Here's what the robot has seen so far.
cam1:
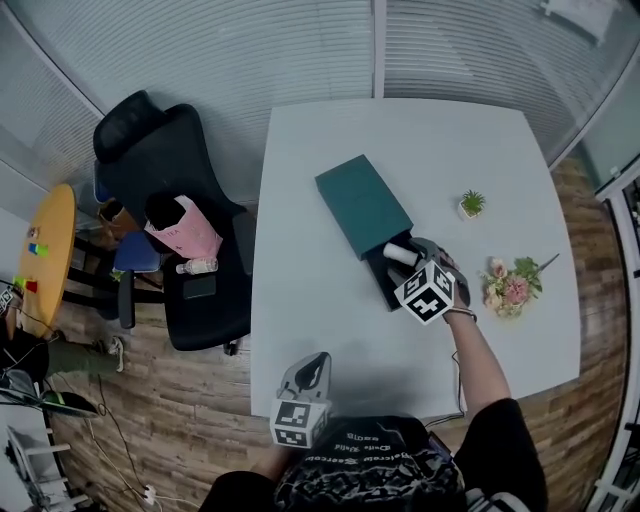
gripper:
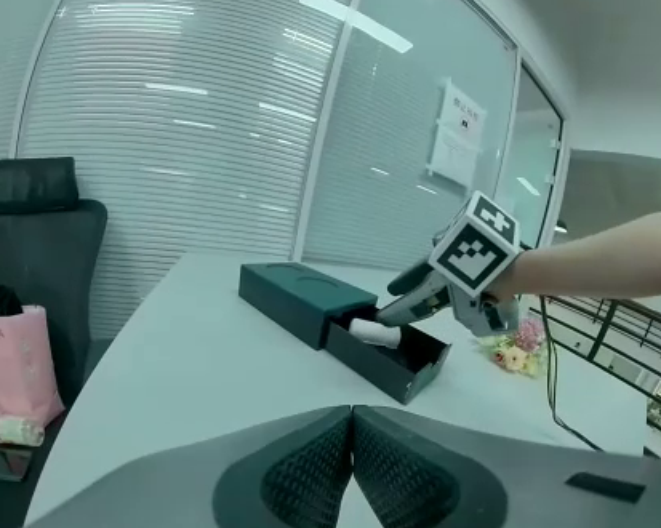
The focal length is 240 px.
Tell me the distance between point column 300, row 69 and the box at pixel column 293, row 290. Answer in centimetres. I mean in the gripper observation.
87.0cm
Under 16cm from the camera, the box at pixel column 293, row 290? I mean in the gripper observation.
No
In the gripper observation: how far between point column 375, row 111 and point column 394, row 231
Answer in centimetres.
53.6cm
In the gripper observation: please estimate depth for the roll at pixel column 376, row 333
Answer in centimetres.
37.3cm
